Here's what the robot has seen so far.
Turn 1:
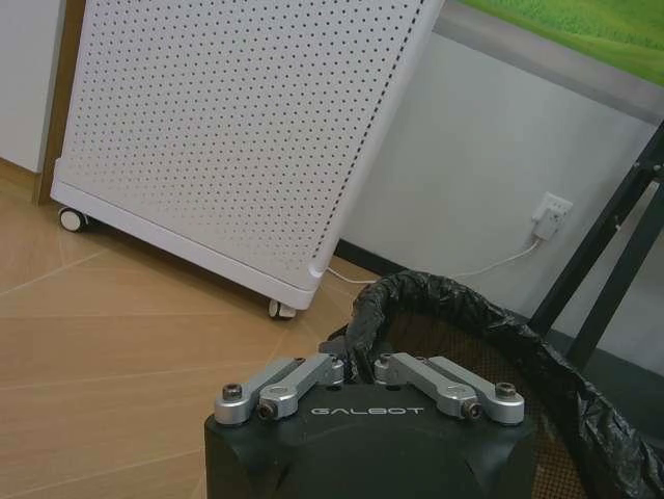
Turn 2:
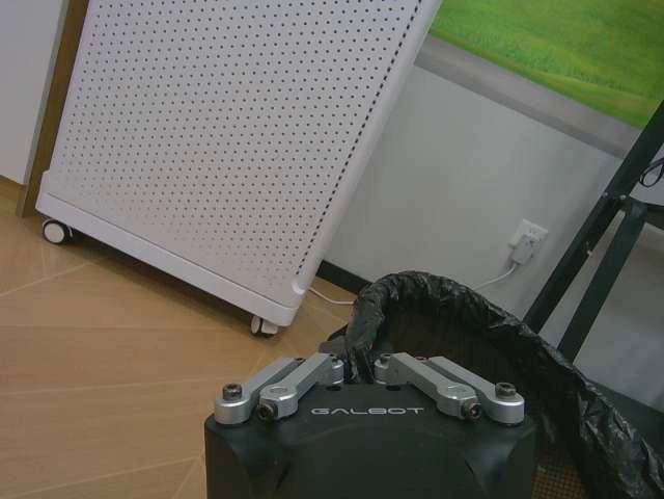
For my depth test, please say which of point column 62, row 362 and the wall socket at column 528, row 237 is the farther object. wall socket at column 528, row 237
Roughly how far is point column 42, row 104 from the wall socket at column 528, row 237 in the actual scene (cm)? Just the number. 122.5
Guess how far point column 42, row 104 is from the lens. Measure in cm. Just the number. 78.6
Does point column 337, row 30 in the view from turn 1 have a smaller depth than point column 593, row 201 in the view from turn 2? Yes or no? Yes
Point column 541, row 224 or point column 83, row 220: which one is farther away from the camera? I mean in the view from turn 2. point column 541, row 224
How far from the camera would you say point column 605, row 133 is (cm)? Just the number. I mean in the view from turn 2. 111.4
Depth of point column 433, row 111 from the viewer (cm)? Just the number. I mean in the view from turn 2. 115.7
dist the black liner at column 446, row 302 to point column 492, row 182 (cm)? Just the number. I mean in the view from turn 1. 99.0
